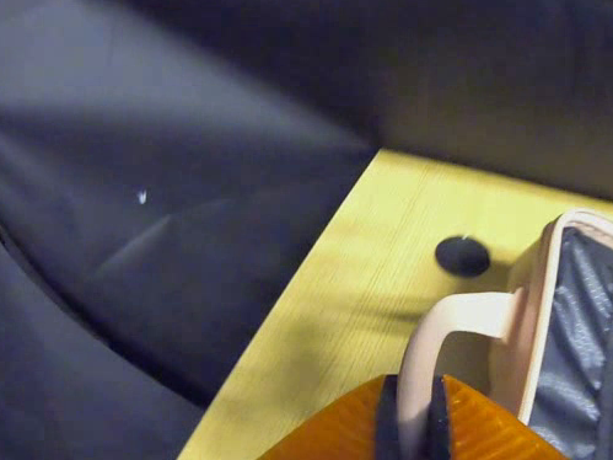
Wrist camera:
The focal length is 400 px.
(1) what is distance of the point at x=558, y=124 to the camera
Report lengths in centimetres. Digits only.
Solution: 27.5
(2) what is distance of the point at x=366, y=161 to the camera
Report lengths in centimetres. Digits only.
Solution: 46.2
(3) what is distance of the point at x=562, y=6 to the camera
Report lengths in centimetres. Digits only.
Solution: 17.8
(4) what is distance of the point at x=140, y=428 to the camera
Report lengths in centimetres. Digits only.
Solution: 50.0
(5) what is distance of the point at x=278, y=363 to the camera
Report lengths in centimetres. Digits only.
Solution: 32.7
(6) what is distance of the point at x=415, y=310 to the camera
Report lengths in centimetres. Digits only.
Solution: 34.1
